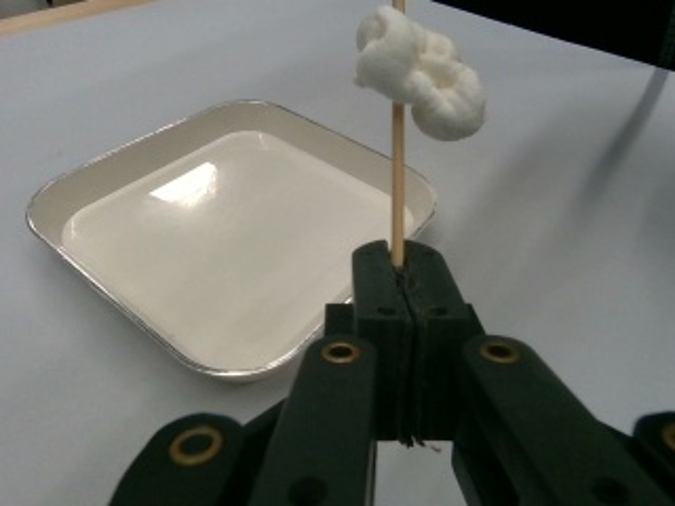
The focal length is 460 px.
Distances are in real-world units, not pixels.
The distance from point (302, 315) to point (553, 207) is 16.3 centimeters.
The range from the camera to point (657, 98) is 37.2 centimeters.
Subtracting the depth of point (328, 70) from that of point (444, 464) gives -21.1 centimeters.
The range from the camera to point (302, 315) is 19.4 centimeters.
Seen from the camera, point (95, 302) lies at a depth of 19.3 centimeters.
